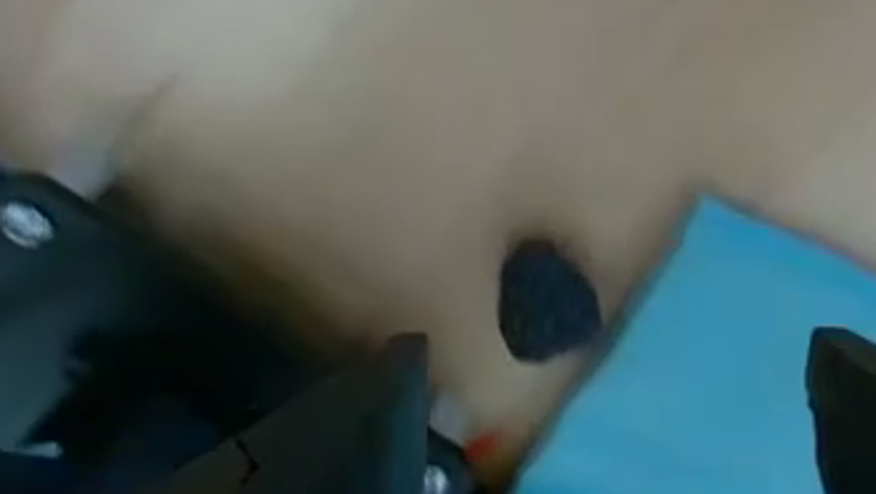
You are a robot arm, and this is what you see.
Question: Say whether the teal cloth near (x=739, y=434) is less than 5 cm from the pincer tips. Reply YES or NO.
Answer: NO.

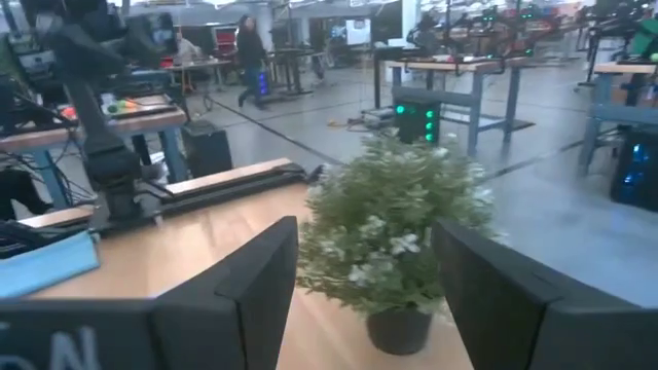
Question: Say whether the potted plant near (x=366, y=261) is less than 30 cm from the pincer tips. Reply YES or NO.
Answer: YES.

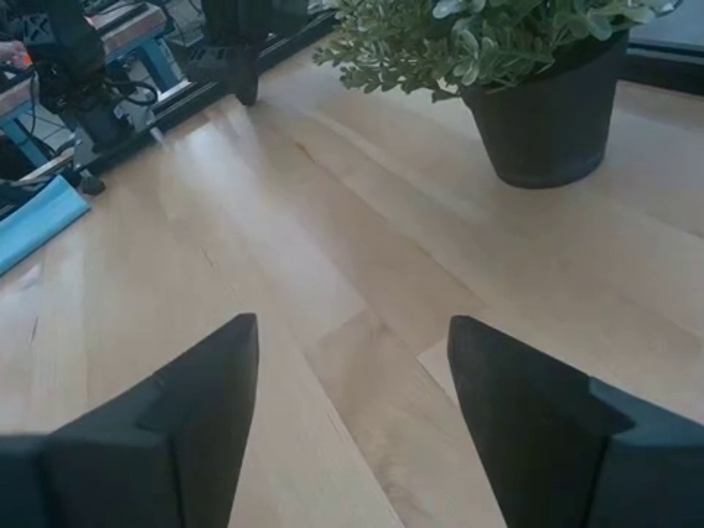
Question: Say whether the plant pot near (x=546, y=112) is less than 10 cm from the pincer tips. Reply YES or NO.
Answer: NO.

